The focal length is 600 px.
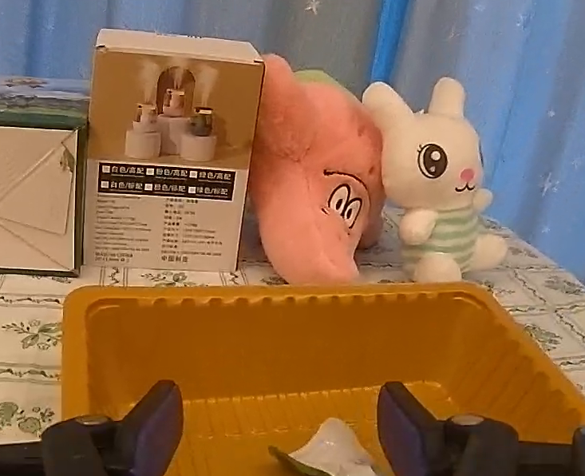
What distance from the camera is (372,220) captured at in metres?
0.546

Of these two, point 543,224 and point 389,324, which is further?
point 543,224

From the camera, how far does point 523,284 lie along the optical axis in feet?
1.904

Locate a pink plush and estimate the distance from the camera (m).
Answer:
[322, 192], 0.505 m

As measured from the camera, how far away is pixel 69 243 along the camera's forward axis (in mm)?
441

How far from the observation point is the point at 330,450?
301 millimetres

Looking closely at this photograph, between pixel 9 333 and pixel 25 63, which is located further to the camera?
pixel 25 63

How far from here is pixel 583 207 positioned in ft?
2.681

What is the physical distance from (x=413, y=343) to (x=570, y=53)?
22.25 inches

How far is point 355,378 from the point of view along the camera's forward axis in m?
0.376

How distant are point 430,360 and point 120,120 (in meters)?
0.287

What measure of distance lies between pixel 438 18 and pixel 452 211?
27.2 centimetres

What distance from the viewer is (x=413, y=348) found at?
0.384 meters

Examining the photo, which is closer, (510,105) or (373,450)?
(373,450)

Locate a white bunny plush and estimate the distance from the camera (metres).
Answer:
(438, 176), 0.496 metres

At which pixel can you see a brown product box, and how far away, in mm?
(171, 152), 456 mm

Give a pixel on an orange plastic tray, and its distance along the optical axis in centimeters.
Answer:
(155, 335), 32.4 centimeters

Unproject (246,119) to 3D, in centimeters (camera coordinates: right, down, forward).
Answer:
(-3.6, -9.3, 46.2)

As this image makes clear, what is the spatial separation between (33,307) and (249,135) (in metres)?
0.213

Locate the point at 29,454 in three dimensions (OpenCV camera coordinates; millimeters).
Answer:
(-44, 36, 89)

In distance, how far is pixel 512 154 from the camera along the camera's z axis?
2.562 ft
